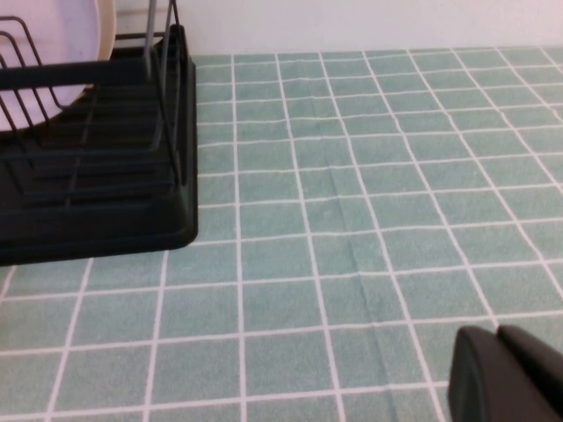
Input: Which has the lower depth value, the surface at (273, 249) or the surface at (510, 389)? Reply in plain English.
Output: the surface at (510, 389)
Input: Estimate the distance from the camera to the rack at pixel (106, 211). Reply in plain English.
Output: 35.2 cm.
Input: Say the depth of the surface at (197, 106). Reply in plain English.
Output: 51.2 cm.
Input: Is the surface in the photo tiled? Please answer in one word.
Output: Yes
Input: Does the surface at (171, 83) appear closer to the camera than the surface at (308, 56) in this picture?
Output: Yes.
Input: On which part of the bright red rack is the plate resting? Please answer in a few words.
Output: The rack is black, not red.
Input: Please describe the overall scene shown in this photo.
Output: The photo shows a surface of pale green tiles separated by light grout lines. A black rack holding a pale, rounded item stands at the upper left, and a dark object, likely part of the gripper, intrudes at the lower right corner. The rest of the tiled surface is largely empty.
